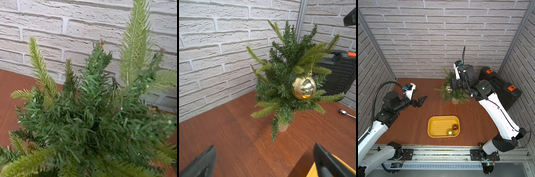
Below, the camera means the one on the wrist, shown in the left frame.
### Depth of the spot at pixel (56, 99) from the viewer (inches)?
Around 7.9 in.

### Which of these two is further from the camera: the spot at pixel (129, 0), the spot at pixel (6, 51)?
The spot at pixel (6, 51).

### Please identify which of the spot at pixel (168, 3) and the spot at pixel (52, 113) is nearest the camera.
The spot at pixel (52, 113).

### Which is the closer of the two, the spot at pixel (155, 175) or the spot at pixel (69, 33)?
The spot at pixel (155, 175).

